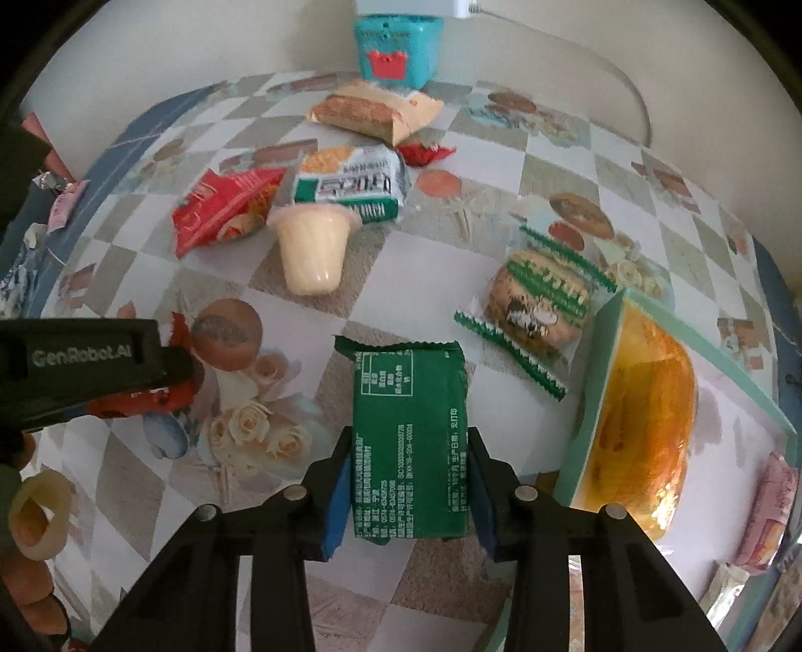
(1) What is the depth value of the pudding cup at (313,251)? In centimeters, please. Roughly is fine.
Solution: about 13 cm
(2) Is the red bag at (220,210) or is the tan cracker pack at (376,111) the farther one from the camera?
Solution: the tan cracker pack
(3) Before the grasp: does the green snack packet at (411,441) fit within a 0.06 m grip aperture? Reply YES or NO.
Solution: YES
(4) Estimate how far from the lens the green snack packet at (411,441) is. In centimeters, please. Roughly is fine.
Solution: about 10 cm
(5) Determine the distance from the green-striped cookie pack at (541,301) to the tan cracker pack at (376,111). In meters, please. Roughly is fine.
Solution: about 0.17 m
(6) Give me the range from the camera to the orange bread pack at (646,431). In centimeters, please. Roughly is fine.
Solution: about 10 cm
